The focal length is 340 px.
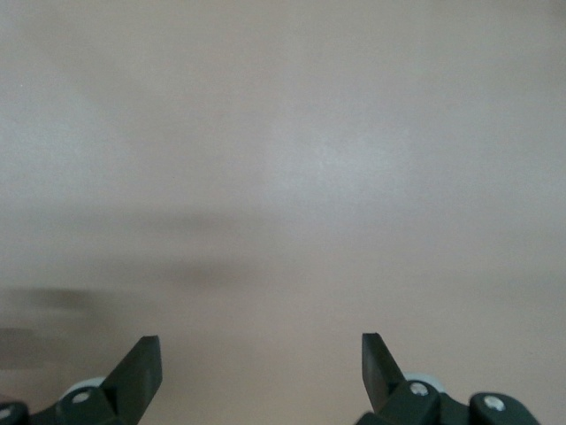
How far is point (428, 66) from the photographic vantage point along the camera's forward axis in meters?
0.518

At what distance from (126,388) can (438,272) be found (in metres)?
0.531

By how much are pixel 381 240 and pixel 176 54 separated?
0.422 m

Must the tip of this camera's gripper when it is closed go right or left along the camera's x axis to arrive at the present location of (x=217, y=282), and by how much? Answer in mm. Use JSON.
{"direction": "left", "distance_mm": 98}

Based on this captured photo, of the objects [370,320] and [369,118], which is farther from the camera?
[370,320]

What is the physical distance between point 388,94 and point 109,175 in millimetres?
445

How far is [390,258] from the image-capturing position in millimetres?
548

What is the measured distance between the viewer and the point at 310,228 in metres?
0.540

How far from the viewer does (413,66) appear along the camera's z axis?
1.699 feet

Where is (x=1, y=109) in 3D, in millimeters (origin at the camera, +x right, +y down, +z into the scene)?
(-421, -155, 503)

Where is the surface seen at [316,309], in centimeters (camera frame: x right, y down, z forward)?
(5.0, 15.4, 55.4)

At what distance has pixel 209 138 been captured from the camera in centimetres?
51.9

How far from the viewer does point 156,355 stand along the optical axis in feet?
0.495

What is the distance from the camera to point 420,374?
571mm

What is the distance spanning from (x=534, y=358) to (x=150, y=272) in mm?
653

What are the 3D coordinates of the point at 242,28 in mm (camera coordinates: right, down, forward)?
(-63, -274, 505)

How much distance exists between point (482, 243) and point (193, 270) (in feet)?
1.531

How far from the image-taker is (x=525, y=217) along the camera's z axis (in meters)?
0.548

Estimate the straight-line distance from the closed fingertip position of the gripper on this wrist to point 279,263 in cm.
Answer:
38.1

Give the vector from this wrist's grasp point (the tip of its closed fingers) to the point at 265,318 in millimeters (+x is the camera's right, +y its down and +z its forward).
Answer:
(-21, 109, 389)

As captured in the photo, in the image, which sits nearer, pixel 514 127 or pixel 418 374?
pixel 514 127

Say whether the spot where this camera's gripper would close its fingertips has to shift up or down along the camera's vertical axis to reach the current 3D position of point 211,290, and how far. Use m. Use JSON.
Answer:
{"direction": "down", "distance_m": 0.063}

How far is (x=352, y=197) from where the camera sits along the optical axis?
53.6 cm

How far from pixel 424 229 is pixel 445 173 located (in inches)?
3.68
